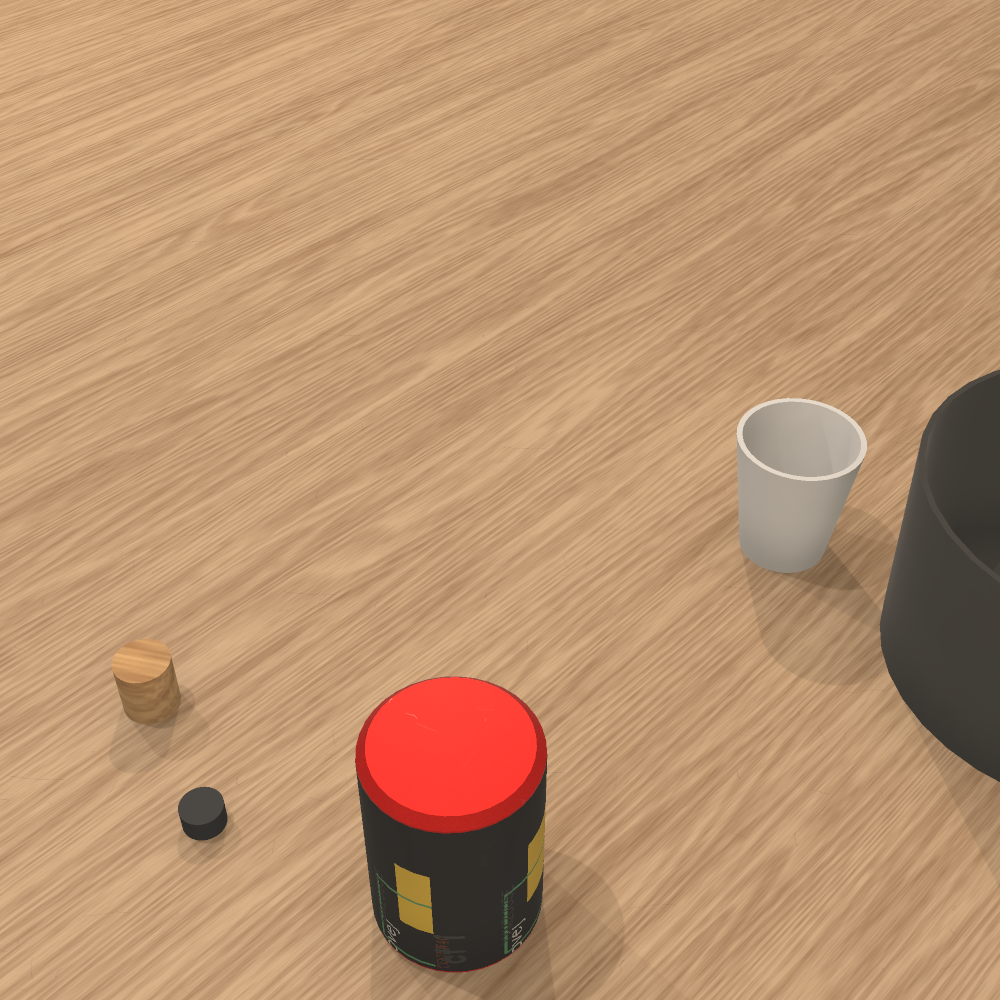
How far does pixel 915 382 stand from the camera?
0.87 meters

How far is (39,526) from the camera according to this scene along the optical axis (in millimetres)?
777

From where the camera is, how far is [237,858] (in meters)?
0.62

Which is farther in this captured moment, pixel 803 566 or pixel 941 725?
pixel 803 566

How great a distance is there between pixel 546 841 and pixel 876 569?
252mm

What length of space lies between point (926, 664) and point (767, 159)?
21.80 inches

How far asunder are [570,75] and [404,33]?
0.17 metres

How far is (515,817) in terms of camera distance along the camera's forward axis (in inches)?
20.22

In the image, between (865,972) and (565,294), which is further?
(565,294)

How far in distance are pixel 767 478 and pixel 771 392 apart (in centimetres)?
17.9

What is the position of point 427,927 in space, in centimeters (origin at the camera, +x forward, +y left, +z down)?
(55.1, 2.9, 17.1)

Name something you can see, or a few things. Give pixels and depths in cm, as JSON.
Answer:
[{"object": "cup", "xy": [787, 503], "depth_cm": 70.6}, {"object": "can", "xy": [453, 821], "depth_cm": 50.4}]

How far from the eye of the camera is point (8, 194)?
104.8 centimetres

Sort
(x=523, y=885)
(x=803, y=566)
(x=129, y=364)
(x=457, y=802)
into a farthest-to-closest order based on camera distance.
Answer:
1. (x=129, y=364)
2. (x=803, y=566)
3. (x=523, y=885)
4. (x=457, y=802)

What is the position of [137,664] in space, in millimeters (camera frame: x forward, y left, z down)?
(661, 174, 79)

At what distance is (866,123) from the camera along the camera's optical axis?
1.13 metres

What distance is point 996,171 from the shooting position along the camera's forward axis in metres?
1.07

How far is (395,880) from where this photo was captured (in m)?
0.54
